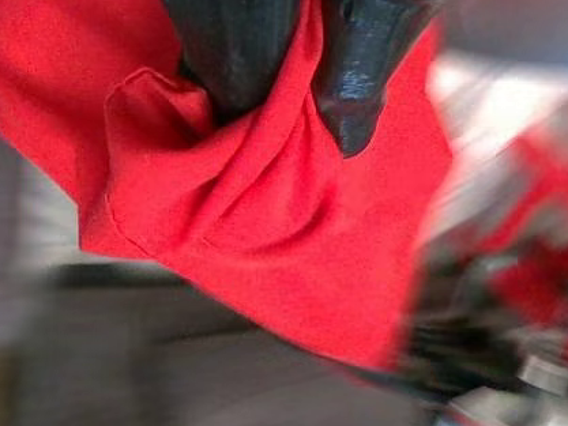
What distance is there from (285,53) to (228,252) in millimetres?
42

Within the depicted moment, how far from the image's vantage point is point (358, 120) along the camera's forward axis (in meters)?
0.074

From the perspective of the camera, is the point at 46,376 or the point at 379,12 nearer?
the point at 379,12

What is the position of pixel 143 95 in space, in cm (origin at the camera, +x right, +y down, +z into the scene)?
(-2.0, -1.6, 7.2)

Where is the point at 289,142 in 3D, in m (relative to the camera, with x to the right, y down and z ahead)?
(0.001, -0.010, 0.075)

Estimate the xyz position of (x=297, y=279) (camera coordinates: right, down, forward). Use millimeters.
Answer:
(3, 16, 127)

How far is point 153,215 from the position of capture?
0.077 metres

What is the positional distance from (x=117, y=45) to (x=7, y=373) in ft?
2.892

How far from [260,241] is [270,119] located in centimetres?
2.7

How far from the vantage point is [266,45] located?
0.061 meters

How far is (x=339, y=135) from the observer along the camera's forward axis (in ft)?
0.258

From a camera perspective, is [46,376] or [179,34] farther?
[46,376]

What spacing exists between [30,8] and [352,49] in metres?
0.086

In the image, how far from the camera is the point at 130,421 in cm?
86.0

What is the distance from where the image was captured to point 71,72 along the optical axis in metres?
0.115

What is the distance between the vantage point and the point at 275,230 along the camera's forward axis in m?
0.087

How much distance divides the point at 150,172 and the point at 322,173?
0.091 feet

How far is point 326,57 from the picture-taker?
2.58 inches

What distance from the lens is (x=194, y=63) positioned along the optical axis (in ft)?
0.213

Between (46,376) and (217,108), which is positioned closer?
(217,108)
